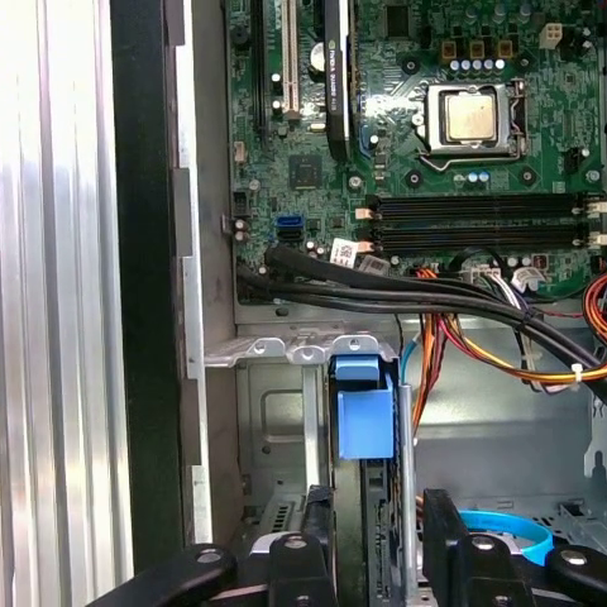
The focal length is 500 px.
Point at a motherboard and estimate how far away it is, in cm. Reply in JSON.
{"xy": [452, 152], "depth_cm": 32.4}
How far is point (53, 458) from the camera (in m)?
0.350
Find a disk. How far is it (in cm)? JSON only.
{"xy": [364, 429], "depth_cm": 19.1}
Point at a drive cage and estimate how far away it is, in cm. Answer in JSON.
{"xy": [278, 352], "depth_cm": 18.9}
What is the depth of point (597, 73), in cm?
32.9
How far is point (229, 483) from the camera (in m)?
0.301
